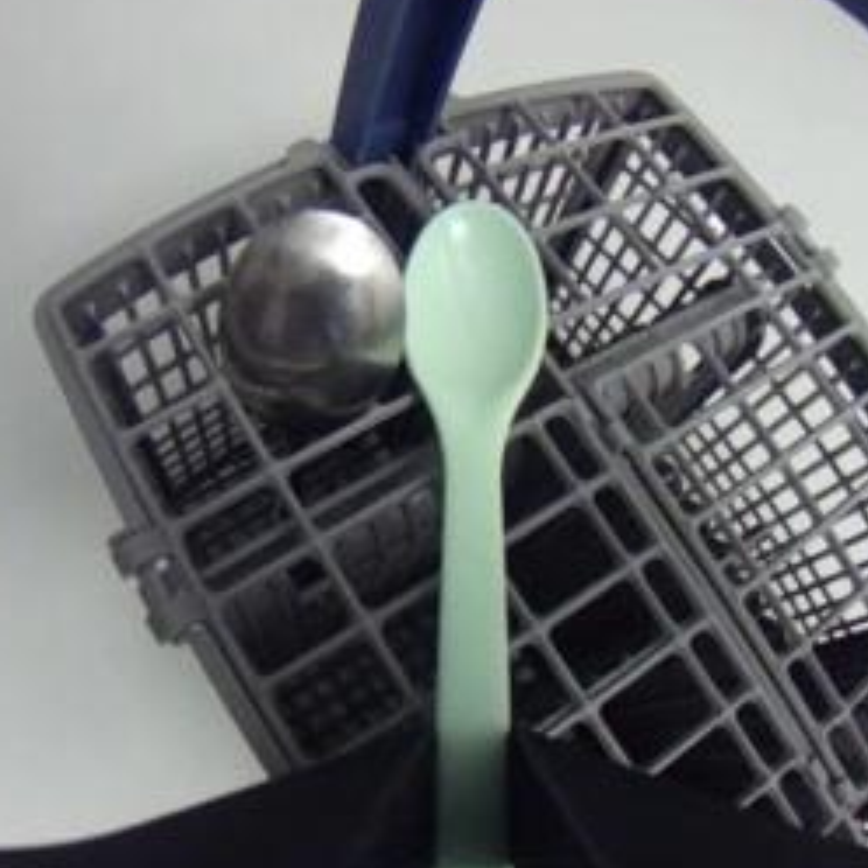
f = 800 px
Quick one: is the metal spoon @ column 313, row 299 under 4cm wide? Write 1 for yes and 0 for no.
=> 1
How far away does the pale green spoon @ column 467, row 334 sit from the point where this was shot (cm)?
=> 12.1
The metal spoon @ column 313, row 299 — depth (cm)?
=> 10.4
